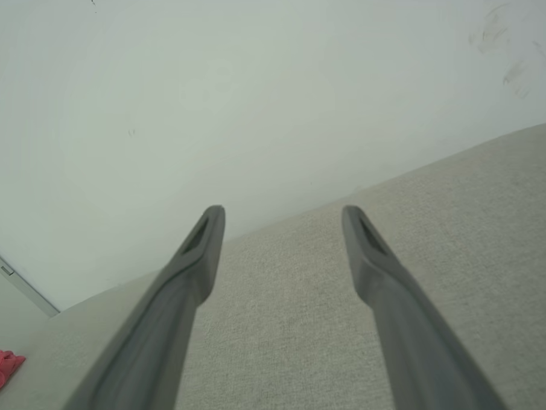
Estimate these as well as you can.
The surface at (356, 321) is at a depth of 10.3 inches.
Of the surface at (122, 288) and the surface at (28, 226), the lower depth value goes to the surface at (122, 288).
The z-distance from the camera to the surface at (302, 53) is 21.8 inches.
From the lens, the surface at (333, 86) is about 22.6 inches away.
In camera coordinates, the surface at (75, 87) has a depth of 24.8 inches.
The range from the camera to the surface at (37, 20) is 22.5 inches.
